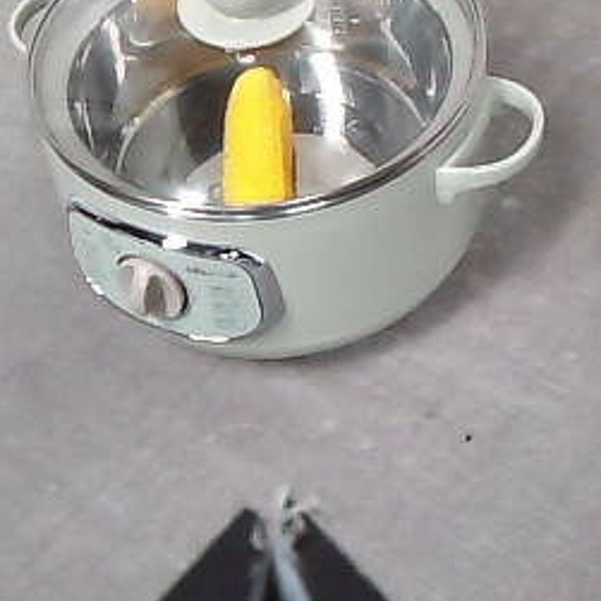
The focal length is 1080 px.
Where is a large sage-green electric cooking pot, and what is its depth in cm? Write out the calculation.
Location: (288, 266)
Edge pixels: (71, 237), (479, 10)
Apparent span = sqrt((479 - 71)**2 + (237 - 10)**2) = 467 px
Actual span ~ 24.0 cm
Distance = focal length * actual span / apparent span = 1080 * 24.0 / 467 = 55.5 cm
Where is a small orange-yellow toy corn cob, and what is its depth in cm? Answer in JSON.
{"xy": [257, 140], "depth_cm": 59.8}
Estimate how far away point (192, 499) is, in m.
0.56
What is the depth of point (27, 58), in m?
0.59
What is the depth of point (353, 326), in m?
0.57
